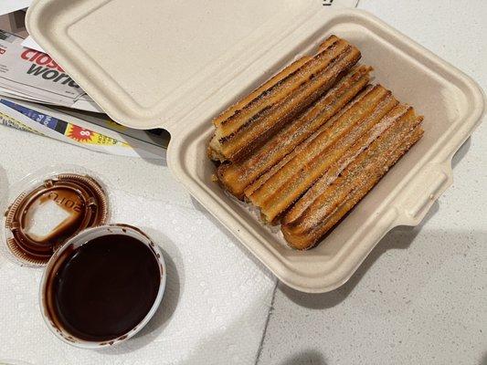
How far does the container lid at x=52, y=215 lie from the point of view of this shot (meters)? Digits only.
0.367

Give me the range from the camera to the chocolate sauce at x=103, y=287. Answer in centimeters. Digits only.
32.9

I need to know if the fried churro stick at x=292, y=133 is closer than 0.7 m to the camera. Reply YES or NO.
YES

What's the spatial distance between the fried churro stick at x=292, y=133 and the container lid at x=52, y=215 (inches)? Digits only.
6.4

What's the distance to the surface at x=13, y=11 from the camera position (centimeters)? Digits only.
41.2

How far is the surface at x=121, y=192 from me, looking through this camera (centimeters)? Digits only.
38.1

